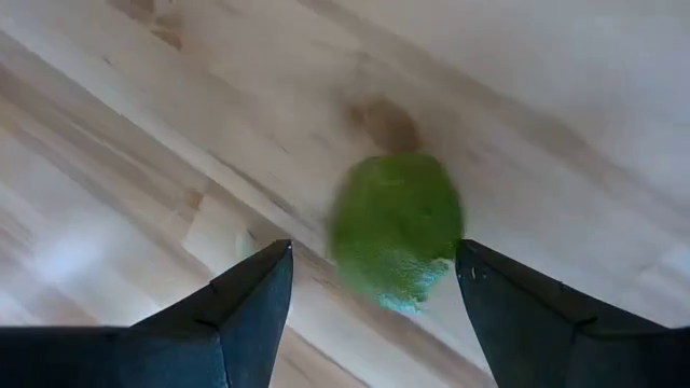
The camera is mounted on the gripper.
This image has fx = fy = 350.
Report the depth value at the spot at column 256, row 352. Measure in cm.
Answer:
7.4
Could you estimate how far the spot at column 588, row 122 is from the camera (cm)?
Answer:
11.7
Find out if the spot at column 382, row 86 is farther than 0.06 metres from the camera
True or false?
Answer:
True.
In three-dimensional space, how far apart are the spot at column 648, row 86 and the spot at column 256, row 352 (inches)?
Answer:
5.5
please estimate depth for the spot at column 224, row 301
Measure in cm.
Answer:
6.5
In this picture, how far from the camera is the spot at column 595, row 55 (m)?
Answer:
0.112
